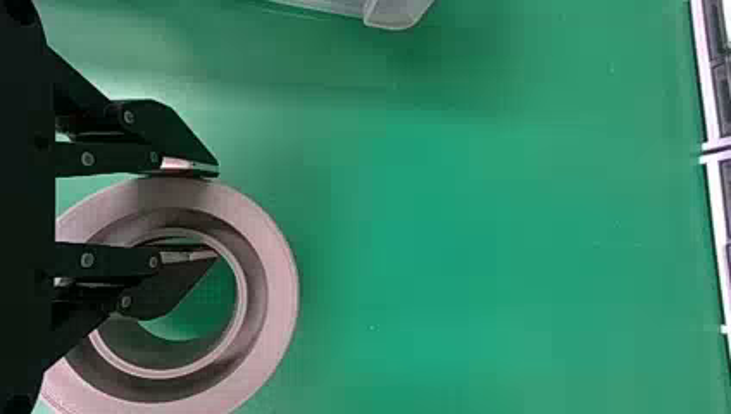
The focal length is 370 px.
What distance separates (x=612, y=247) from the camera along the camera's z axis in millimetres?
319

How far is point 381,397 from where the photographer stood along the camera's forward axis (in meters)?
0.245

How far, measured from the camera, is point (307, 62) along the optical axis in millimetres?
256

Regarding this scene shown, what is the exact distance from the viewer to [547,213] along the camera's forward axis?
30.3cm

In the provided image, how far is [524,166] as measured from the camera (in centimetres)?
30.1

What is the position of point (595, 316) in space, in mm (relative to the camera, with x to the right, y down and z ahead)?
(189, 88, 306)

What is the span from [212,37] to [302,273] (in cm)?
16.4

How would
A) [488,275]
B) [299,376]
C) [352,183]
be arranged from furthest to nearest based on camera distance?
[488,275] → [352,183] → [299,376]

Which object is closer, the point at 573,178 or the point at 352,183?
the point at 352,183

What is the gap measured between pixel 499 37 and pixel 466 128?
90 millimetres

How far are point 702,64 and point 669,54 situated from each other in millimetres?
33

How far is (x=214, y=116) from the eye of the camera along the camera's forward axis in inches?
9.22

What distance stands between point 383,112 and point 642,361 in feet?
0.995

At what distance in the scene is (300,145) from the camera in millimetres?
248

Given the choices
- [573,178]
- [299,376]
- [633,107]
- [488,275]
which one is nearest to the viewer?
[299,376]

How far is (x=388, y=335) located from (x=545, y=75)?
0.833 ft

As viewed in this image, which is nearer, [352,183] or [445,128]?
[352,183]

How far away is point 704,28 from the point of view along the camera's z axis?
0.369 metres

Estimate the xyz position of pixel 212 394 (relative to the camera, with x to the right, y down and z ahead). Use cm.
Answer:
(-6.0, 7.2, 14.4)

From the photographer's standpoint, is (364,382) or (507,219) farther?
(507,219)

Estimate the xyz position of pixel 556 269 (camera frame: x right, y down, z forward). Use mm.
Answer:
(152, 48, 299)

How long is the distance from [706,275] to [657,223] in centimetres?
7.3

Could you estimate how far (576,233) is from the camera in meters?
0.309
